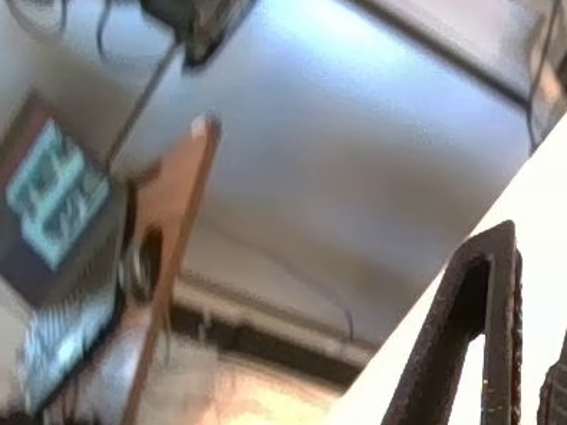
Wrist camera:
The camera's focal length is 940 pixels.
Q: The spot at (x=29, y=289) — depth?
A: 1.55 metres
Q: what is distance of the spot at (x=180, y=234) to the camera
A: 1.20 metres
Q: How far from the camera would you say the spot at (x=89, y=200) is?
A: 1.41 metres
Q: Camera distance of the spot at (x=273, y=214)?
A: 1.78 metres
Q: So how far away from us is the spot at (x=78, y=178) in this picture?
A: 1.42 metres
